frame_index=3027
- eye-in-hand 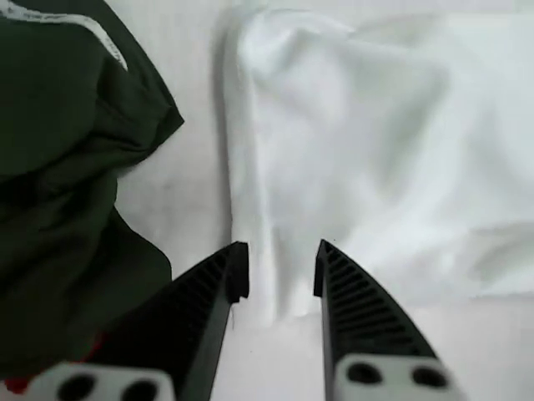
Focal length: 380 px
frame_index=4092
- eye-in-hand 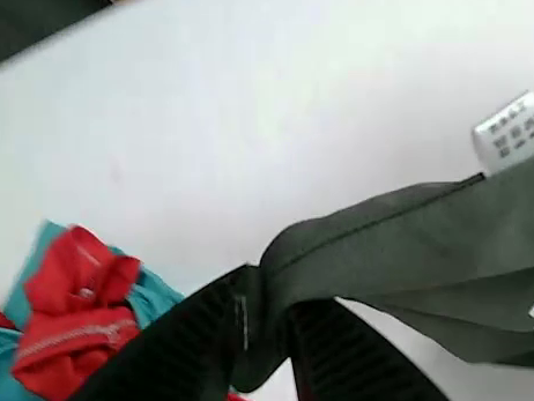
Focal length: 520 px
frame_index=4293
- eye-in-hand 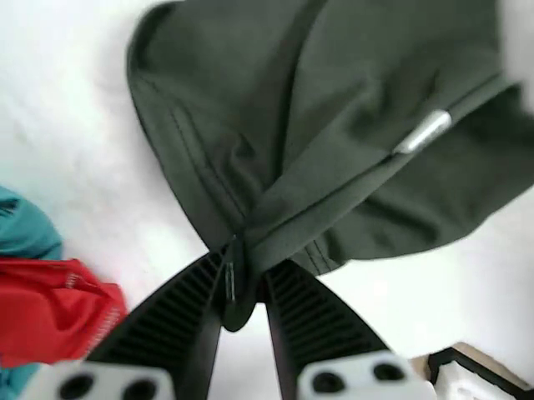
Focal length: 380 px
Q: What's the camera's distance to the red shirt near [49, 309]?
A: approx. 187 millimetres
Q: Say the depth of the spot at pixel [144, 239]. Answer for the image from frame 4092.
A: approx. 412 millimetres
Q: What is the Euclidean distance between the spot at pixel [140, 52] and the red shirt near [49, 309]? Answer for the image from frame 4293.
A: approx. 131 millimetres
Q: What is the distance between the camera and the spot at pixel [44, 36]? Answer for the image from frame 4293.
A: approx. 176 millimetres
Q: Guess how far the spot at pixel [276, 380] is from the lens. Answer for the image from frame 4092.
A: approx. 347 millimetres
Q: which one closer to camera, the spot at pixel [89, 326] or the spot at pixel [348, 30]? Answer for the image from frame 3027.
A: the spot at pixel [89, 326]
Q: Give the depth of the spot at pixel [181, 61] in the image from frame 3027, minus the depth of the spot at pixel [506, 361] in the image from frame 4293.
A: -37 millimetres
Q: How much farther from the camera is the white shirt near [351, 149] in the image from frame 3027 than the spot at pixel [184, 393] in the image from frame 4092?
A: 89 millimetres
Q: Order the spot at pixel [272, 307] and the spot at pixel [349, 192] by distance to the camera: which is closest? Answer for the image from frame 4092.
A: the spot at pixel [272, 307]
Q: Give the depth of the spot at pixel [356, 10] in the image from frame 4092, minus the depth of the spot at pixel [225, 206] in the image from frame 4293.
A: 233 millimetres
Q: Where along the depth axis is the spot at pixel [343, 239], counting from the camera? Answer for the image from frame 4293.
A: approx. 188 millimetres
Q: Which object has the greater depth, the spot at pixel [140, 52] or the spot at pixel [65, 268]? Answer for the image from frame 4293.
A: the spot at pixel [65, 268]
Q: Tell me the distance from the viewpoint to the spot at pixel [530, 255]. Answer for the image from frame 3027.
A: approx. 175 millimetres
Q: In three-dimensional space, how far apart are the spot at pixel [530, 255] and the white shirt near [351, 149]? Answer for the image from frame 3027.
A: approx. 95 millimetres
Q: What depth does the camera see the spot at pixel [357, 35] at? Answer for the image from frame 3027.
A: approx. 178 millimetres
